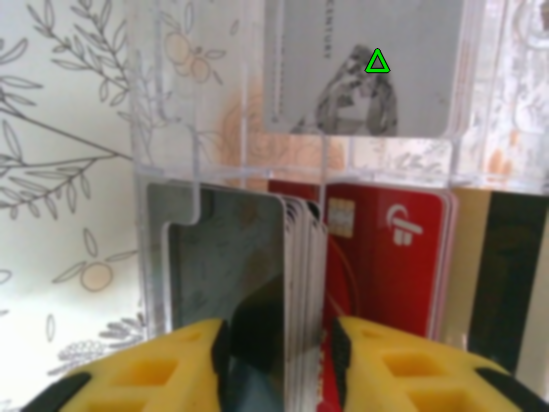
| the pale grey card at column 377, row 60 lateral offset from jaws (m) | right: 0.023 |
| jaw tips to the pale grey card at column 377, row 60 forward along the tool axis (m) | 0.016 |
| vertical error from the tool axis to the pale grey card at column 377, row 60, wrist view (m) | up: 0.070 |
